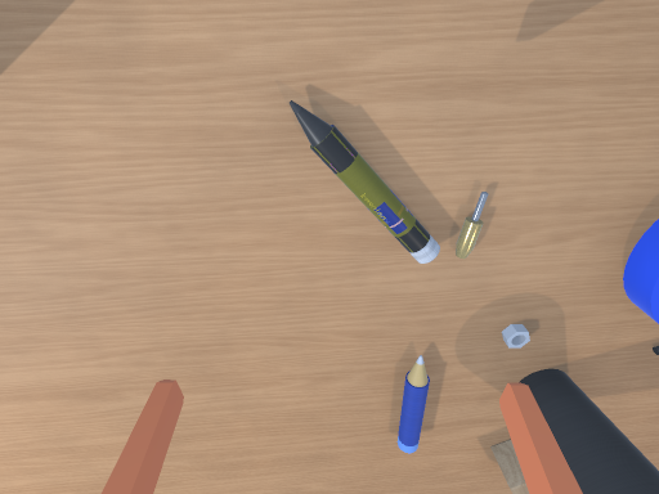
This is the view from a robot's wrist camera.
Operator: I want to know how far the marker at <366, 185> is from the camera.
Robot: It's 19.6 cm away.
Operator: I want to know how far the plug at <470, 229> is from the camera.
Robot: It's 22.3 cm away.
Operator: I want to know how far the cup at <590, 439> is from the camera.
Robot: It's 25.4 cm away.
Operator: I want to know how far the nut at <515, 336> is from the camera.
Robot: It's 27.5 cm away.
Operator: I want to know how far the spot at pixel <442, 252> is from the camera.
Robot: It's 24.2 cm away.
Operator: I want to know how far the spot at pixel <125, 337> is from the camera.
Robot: It's 25.4 cm away.
